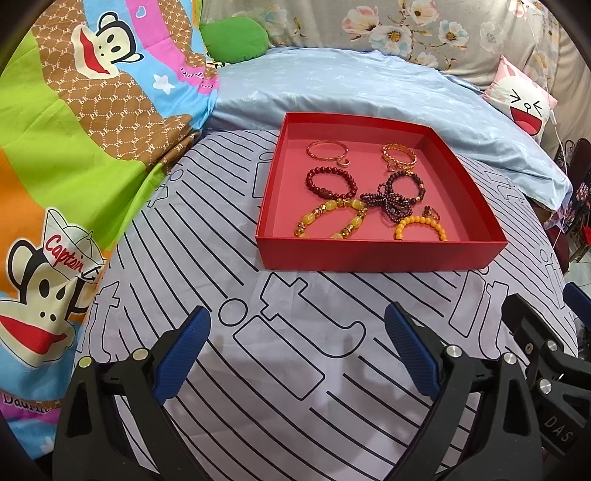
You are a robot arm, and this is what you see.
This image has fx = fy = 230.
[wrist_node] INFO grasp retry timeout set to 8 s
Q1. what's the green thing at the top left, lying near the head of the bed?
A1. A green cushion

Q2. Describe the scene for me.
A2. A shallow red tray of beaded and metal bracelets sits on a grey cloth with black line patterns. A colourful cartoon monkey fabric hangs on the left, and light blue bedding lies behind the tray. Black gripper fingers with blue pads reach in from the bottom and right.

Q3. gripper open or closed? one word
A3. Open

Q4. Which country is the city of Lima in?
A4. Lima is in Peru.

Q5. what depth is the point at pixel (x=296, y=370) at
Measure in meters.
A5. 0.152

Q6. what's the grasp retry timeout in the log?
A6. 8 s

